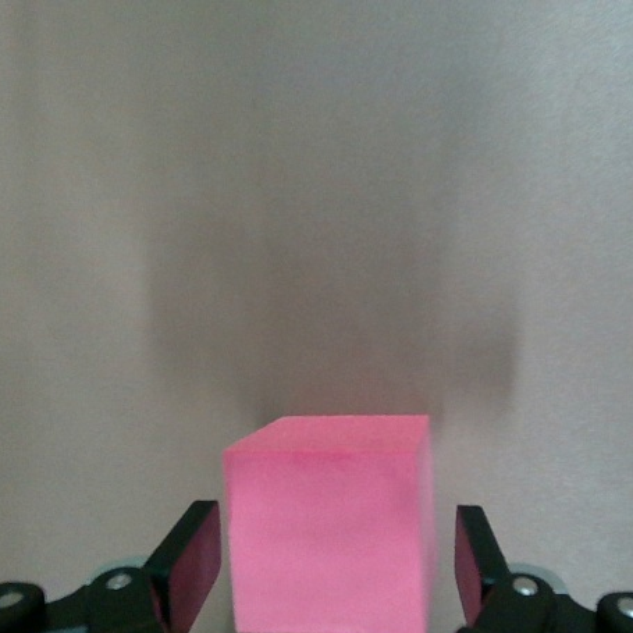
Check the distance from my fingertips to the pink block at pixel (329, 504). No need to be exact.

14 mm.

